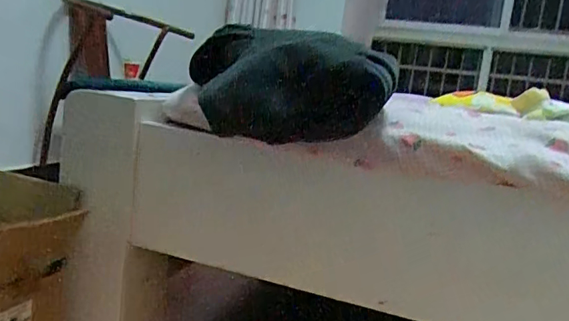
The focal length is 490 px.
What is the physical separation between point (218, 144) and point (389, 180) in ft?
0.668

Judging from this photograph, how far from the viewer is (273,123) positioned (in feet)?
2.036

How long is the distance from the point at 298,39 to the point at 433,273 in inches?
14.88

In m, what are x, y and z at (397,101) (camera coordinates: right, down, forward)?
(0.376, -0.196, 1.630)

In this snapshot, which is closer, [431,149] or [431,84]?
[431,149]

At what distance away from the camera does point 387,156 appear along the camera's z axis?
53.9cm

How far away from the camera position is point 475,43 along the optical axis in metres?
2.584

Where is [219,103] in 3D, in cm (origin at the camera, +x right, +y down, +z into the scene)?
(-7.8, -6.8, 59.0)

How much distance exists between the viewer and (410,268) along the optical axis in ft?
2.232

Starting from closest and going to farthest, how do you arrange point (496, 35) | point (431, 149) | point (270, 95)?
point (431, 149)
point (270, 95)
point (496, 35)

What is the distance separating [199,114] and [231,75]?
3.50 inches

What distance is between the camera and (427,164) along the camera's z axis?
529 mm

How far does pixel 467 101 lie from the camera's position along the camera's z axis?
1.310 metres

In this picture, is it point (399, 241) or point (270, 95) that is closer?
point (270, 95)

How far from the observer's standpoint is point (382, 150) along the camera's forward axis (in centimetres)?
53.2

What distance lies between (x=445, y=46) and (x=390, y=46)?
38.1 centimetres

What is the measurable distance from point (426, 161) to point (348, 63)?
0.134m

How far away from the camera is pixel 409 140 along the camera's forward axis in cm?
51.3

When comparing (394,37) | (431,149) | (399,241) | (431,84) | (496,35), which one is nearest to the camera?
(431,149)

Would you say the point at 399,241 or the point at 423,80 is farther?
the point at 423,80

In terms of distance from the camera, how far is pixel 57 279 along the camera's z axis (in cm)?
62.0

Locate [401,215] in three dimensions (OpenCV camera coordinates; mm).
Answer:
(145, 68, 610)

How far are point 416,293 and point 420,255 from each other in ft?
0.242
